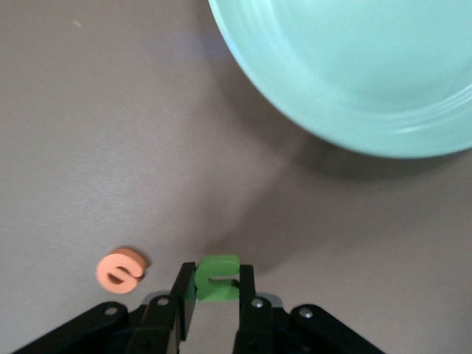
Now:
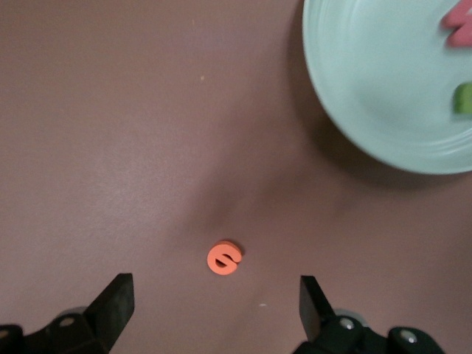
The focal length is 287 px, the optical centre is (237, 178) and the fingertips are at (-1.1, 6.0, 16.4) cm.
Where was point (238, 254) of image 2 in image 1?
[138, 267]
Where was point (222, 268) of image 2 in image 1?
[117, 284]
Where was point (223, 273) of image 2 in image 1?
[119, 291]
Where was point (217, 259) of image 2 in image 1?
[109, 273]
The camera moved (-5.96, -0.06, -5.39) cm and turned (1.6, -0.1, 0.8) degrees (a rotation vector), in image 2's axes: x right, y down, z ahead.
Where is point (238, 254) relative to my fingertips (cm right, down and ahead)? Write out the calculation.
In image 1: (138, 267)
Lens distortion: small
With the camera's turn undone = (138, 267) rotated by (-1.6, 0.1, -0.8) degrees = (139, 277)
Parallax in x = 139 - 238 = -99 px
Pixels from centre = 139 - 237 = -98 px
Depth = (focal length · move right - pixels from centre · move ahead) / parallax = (287 · (-5.96) - (-98) · (-5.39)) / (-99) = (-1710.52 - 528.22) / (-99) = -2238.74 / (-99) = 22.6 cm
Right of the camera = (x - centre x) · depth / focal length = (238 - 237) · 22.6 / 287 = 0.1 cm
Down from the camera = (y - centre y) · depth / focal length = (254 - 178) · 22.6 / 287 = 6.0 cm
Offset = (right, down, depth) - fingertips = (0.1, 6.0, 22.6) - (-1.1, 6.0, 16.4) = (1.2, 0.0, 6.2) cm
Would closing now pinch that exact spot? no
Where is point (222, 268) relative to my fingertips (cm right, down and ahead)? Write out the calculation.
In image 1: (117, 284)
Lens distortion: small
With the camera's turn undone = (117, 284) rotated by (-1.6, 0.1, -0.8) degrees = (118, 295)
Parallax in x = 118 - 222 = -104 px
Pixels from centre = 118 - 237 = -119 px
Depth = (focal length · move right - pixels from centre · move ahead) / parallax = (287 · (-5.96) - (-119) · (-5.39)) / (-104) = (-1710.52 - 641.41) / (-104) = -2351.93 / (-104) = 22.6 cm
Right of the camera = (x - centre x) · depth / focal length = (222 - 237) · 22.6 / 287 = -1.2 cm
Down from the camera = (y - centre y) · depth / focal length = (268 - 178) · 22.6 / 287 = 7.1 cm
Offset = (right, down, depth) - fingertips = (-1.2, 7.1, 22.6) - (-1.1, 6.0, 16.4) = (-0.1, 1.1, 6.2) cm
Would closing now pinch that exact spot? no
